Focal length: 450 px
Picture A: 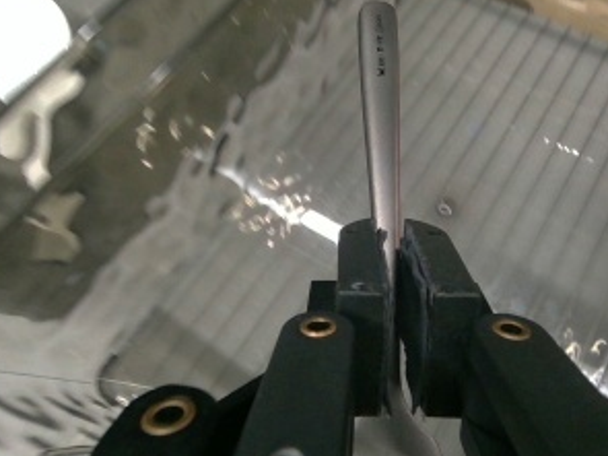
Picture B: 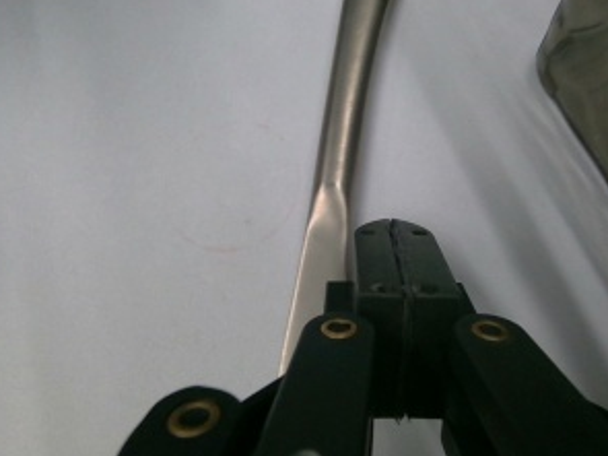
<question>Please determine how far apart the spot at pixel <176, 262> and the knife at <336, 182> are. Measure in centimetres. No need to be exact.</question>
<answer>~5 centimeters</answer>
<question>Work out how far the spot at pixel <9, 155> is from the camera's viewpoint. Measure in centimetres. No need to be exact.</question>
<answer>~14 centimeters</answer>
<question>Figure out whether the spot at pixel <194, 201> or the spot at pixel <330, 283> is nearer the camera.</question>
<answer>The spot at pixel <330, 283></answer>
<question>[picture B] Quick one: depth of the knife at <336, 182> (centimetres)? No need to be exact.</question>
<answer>~12 centimeters</answer>
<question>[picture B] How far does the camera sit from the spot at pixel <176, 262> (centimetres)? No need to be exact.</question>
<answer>~12 centimeters</answer>
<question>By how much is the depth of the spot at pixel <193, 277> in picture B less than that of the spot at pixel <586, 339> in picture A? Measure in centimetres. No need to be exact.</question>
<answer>3 centimeters</answer>
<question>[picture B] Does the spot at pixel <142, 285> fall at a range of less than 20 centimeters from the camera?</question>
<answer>Yes</answer>
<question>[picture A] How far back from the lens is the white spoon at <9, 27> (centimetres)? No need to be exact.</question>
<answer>~21 centimeters</answer>
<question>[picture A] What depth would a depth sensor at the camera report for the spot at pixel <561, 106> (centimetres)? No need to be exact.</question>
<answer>~19 centimeters</answer>
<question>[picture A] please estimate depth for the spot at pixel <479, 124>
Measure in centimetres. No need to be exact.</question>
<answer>~19 centimeters</answer>
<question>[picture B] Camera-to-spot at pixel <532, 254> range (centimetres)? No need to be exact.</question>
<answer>~11 centimeters</answer>
